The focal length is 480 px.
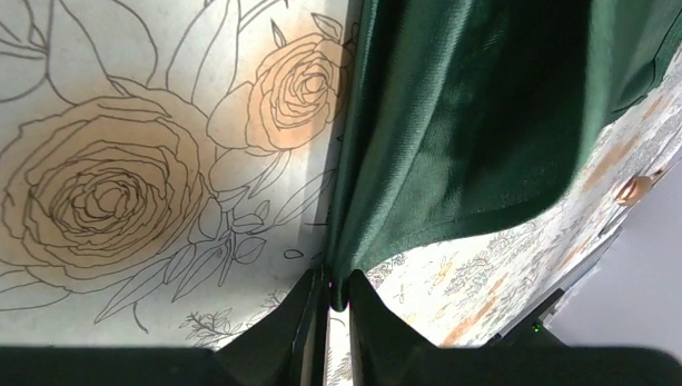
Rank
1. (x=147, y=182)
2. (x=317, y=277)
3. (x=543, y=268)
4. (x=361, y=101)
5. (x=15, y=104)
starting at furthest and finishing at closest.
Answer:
(x=543, y=268), (x=317, y=277), (x=361, y=101), (x=147, y=182), (x=15, y=104)

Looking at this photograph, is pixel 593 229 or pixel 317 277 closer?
pixel 317 277

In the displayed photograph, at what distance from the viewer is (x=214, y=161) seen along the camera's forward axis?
9.3 centimetres

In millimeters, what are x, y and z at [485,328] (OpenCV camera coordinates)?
(137, 129, 446)

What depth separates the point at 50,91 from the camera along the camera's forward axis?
0.066 metres

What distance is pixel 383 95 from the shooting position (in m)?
0.116

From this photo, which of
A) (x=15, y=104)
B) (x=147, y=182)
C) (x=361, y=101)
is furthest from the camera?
(x=361, y=101)

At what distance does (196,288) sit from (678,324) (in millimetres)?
907

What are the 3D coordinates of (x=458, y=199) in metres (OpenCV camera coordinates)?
(0.043, 0.003, 0.175)

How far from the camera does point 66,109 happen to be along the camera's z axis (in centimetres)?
6.8

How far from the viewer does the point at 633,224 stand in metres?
0.784

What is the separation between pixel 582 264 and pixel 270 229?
65.7cm

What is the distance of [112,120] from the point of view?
74 mm

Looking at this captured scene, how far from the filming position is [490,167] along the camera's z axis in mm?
169

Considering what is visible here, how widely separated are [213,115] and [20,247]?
38 mm

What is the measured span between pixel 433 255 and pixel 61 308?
0.517 feet

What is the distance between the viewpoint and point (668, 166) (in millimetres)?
719

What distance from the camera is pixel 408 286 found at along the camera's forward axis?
0.219m

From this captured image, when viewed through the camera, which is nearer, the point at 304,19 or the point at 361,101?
the point at 304,19

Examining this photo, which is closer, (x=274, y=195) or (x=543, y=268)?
(x=274, y=195)

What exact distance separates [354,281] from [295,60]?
6.2 centimetres

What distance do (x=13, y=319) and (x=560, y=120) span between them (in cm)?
15.9

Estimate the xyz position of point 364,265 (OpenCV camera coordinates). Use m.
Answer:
(0.008, 0.024, 0.155)
